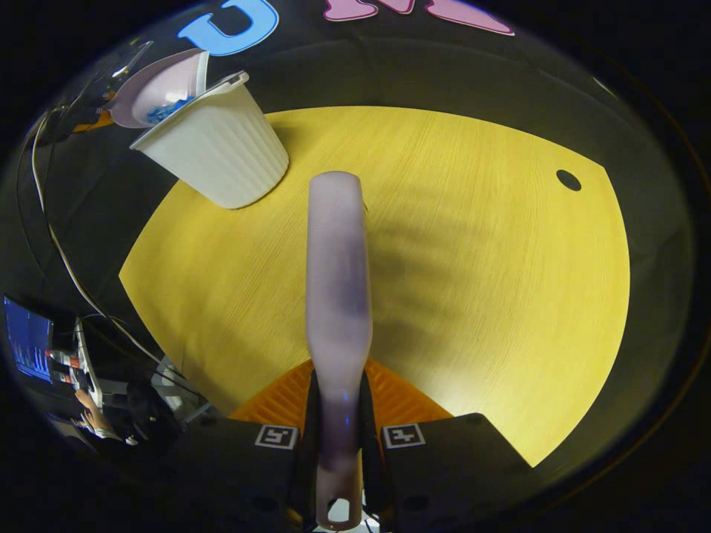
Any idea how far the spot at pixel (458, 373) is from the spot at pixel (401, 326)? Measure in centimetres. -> About 8.7 centimeters
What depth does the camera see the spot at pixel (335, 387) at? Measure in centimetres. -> About 9.1 centimeters
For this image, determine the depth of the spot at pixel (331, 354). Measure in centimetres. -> About 9.2 centimeters
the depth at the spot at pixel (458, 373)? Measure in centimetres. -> About 21.0 centimeters
